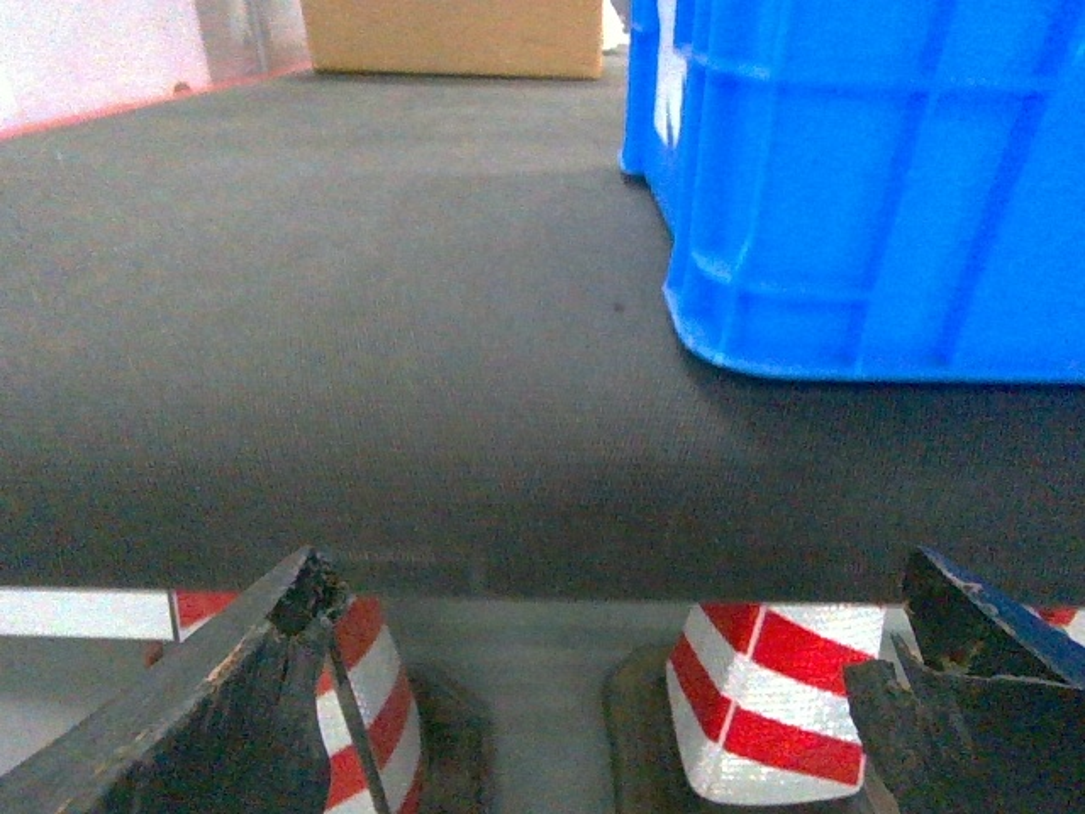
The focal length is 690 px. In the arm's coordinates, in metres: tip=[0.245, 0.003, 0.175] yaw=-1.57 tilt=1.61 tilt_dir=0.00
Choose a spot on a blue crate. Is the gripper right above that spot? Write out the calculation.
Blue crate: at (868, 185)
Spot straight below the gripper: (613, 759)
Error right in the picture ≈ 0.076 m
Error up in the picture ≈ 0.119 m
Picture right, in the arm's axes = (cos(yaw), sin(yaw)) = (cos(-1.57), sin(-1.57)) = (0.001, -1.000)
Picture up, in the arm's axes = (-sin(yaw), cos(yaw)) = (1.000, 0.001)
Move = error right × picture right + error up × picture up = 0.076 × (0.001, -1.000) + 0.119 × (1.000, 0.001) = (0.119, -0.076) m
Target = tip + move = (0.245, 0.003) + (0.119, -0.076) = (0.364, -0.073) m
Distance to move = √(0.119² + (-0.076)²) = 0.141 m
Lined up (within 0.02 m)? 0.141 ≥ 0.02, so no
